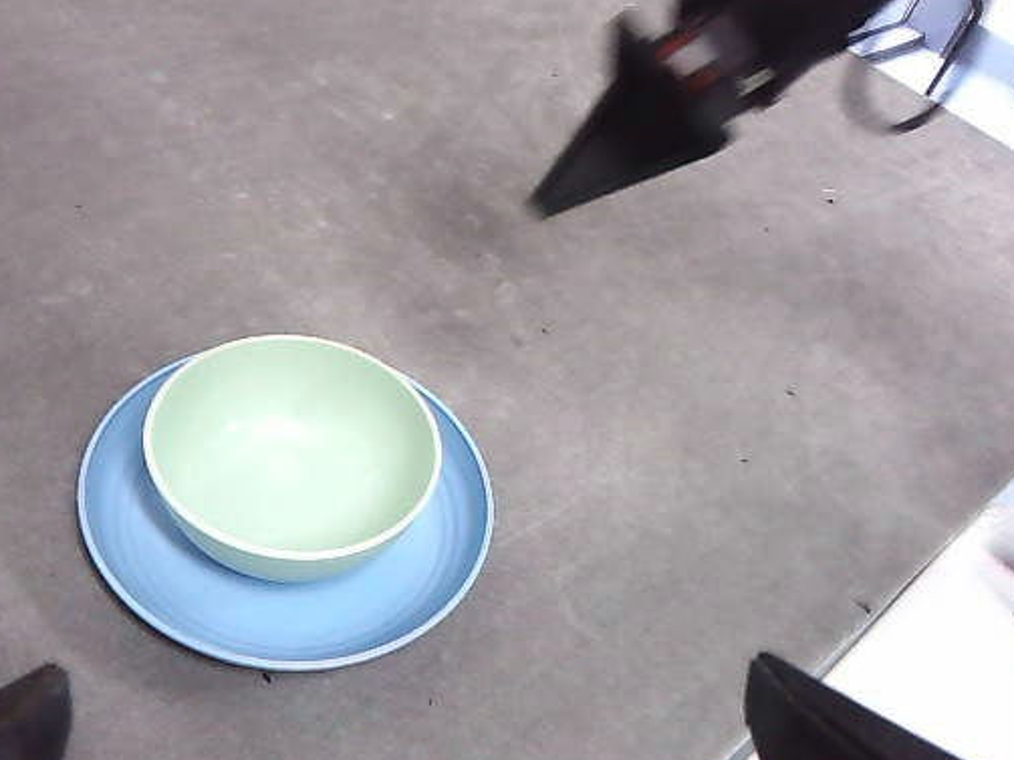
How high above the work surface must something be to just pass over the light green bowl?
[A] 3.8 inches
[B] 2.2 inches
B

